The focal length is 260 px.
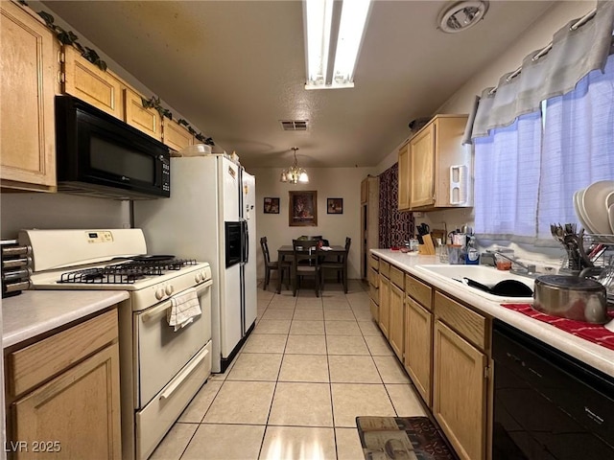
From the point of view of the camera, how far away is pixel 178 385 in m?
1.50

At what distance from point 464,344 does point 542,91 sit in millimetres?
1355

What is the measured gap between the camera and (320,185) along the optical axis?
18.6 ft

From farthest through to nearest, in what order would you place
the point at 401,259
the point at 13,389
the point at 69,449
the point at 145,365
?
the point at 401,259, the point at 145,365, the point at 69,449, the point at 13,389

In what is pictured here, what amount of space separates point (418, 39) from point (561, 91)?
89 centimetres

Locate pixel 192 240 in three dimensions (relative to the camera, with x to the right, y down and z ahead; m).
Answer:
(-0.90, 0.08, 2.03)

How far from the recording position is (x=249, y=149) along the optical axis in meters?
4.32

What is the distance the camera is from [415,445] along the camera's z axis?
4.54 ft

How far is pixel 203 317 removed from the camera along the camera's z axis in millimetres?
1871

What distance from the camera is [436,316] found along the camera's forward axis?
56.3 inches

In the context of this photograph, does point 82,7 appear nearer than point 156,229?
Yes

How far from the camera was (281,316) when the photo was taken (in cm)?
333

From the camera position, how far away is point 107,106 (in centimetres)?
147

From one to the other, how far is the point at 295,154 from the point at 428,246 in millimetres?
2895

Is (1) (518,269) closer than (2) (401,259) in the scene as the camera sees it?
Yes

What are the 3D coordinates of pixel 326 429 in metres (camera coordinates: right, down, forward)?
(0.11, 1.15, 1.49)

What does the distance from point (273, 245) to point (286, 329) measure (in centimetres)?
295

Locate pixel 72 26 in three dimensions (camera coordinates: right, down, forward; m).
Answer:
(-1.47, -1.27, 1.62)

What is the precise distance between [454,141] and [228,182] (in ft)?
6.23

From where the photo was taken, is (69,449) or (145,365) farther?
(145,365)

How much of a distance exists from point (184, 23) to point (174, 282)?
1.56 meters

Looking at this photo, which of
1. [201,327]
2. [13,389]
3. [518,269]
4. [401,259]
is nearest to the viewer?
[13,389]

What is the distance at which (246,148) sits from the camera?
13.8 feet
